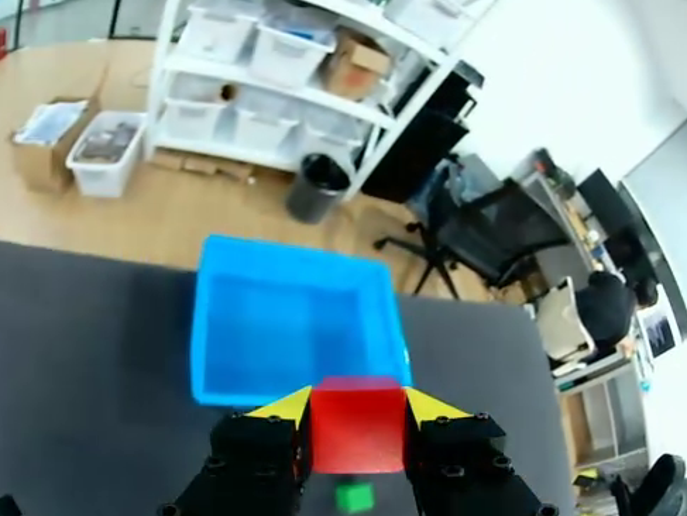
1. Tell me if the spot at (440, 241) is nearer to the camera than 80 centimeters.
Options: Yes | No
No
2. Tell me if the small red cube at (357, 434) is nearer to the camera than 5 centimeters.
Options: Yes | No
No
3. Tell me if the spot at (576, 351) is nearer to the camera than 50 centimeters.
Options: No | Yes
No
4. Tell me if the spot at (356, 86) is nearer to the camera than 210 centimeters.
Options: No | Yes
Yes
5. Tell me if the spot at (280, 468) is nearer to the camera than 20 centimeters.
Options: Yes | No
Yes
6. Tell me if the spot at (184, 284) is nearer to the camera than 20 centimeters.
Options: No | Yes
No
